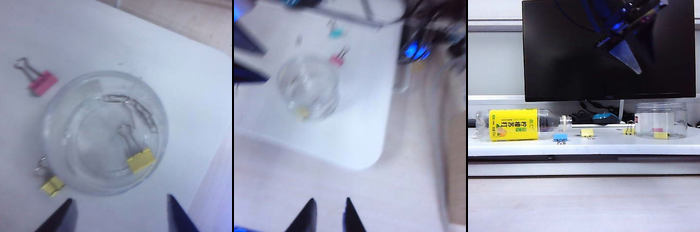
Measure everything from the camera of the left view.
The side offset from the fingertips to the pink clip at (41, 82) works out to 9.9 centimeters to the left.
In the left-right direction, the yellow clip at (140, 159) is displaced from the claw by 0.5 centimeters to the right.
